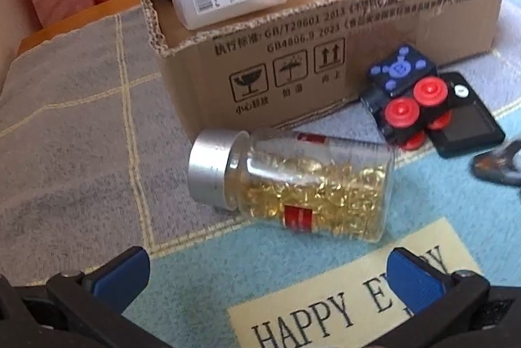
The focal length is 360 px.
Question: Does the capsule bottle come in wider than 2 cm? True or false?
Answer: true

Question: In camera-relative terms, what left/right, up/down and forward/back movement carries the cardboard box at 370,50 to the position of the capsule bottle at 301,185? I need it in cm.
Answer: left by 4.7 cm, down by 7.7 cm, back by 4.9 cm

